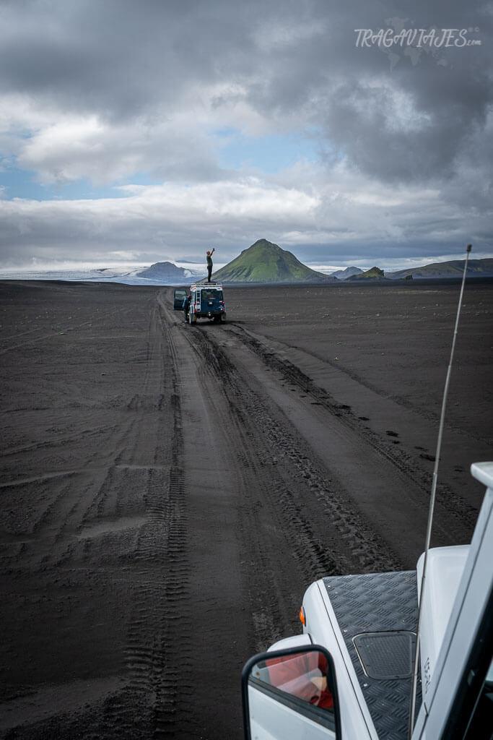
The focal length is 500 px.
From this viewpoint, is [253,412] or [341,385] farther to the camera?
[341,385]

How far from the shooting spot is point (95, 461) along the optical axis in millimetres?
7875

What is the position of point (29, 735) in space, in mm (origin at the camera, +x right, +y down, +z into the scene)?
(-1409, 2375, 3285)

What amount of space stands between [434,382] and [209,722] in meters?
11.0

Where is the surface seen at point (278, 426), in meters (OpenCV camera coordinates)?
(0.61, 1.04, 9.43)

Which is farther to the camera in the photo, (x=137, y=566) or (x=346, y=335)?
(x=346, y=335)

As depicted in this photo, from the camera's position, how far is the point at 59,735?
329 cm

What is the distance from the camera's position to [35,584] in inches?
190

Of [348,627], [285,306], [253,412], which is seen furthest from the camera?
[285,306]

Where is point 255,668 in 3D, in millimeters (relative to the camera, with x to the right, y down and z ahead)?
(33, 1125, 1907)

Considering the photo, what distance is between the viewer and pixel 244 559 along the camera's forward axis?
17.1 ft

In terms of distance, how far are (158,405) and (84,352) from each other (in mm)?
9040

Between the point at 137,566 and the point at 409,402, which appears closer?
the point at 137,566

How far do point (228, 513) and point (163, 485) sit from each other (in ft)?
3.95

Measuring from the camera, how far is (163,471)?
7.41m

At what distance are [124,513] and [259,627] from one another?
2.58 metres

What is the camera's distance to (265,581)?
4816 mm

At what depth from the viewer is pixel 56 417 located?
10.3 metres

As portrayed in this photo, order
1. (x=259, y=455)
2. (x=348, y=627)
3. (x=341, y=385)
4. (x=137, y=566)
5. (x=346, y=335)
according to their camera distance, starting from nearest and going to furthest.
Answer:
(x=348, y=627), (x=137, y=566), (x=259, y=455), (x=341, y=385), (x=346, y=335)

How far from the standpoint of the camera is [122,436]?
905cm

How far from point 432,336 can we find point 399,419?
1348cm

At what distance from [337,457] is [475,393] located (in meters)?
5.45

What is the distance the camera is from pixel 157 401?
11.3 m
